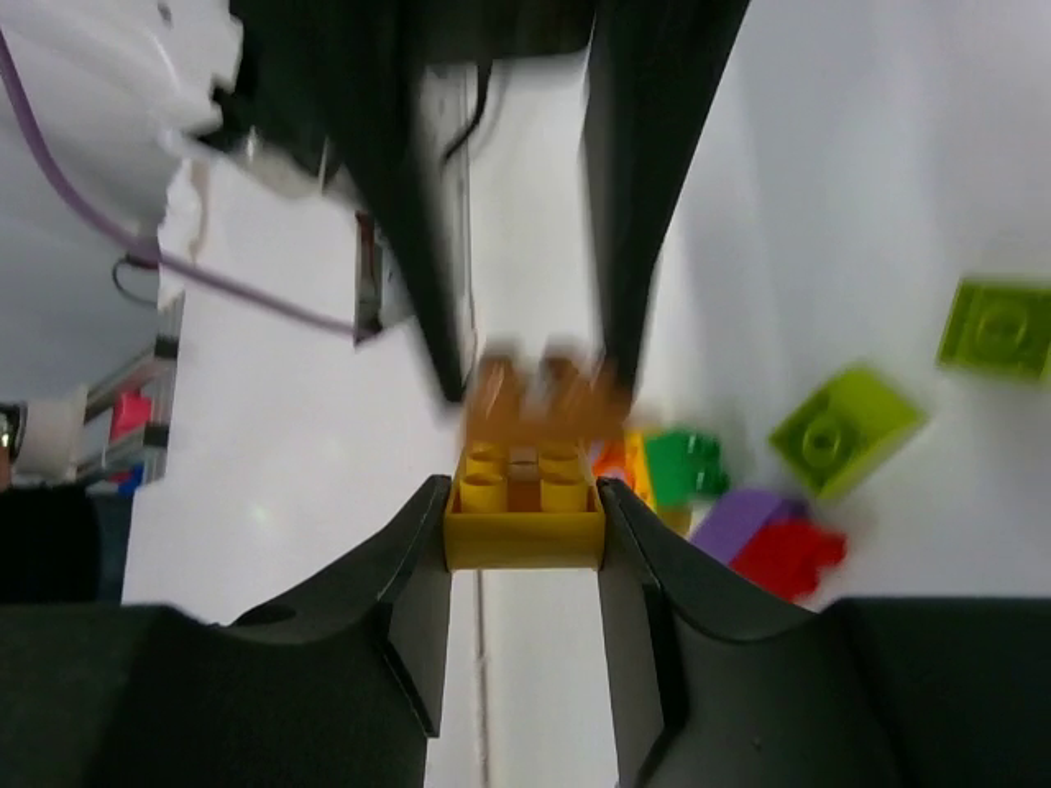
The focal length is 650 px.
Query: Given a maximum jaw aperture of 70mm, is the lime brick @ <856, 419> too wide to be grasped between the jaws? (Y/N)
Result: N.
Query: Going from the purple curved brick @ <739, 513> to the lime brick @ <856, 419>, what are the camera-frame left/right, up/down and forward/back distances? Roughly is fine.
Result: Right 39mm, up 37mm and back 14mm.
